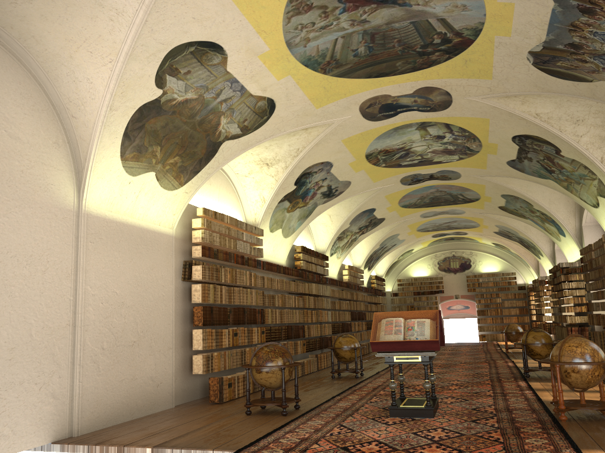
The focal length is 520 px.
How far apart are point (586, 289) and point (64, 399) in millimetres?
15160

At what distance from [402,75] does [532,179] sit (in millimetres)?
8710

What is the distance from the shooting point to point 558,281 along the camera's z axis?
71.9 feet

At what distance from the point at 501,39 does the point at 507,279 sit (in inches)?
1183

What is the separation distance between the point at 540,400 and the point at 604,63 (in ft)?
22.2

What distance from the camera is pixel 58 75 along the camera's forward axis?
9101mm

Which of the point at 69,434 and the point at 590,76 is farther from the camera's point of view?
the point at 590,76

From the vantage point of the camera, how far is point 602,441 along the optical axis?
24.4 feet

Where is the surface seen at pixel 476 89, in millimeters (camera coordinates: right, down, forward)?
(4242, -3604, 12770)

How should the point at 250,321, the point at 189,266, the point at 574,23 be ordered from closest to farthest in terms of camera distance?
1. the point at 574,23
2. the point at 189,266
3. the point at 250,321

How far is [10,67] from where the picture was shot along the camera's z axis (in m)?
8.61

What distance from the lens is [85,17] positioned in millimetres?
8273

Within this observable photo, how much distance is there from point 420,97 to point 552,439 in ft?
29.3

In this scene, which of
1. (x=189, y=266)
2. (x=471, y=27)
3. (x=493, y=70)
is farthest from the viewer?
(x=189, y=266)

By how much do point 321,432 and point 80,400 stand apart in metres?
4.33

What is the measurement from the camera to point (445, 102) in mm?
13863

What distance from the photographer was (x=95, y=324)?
32.4 ft

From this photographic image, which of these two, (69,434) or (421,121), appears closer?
(69,434)

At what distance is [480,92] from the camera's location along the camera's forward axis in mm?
12898

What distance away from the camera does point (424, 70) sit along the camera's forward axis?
12.1m

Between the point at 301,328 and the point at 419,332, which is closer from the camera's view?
the point at 419,332

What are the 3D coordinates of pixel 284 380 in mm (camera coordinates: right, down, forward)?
(-363, 2898, 10541)

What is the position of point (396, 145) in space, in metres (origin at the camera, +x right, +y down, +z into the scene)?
(3.09, -3.01, 17.20)
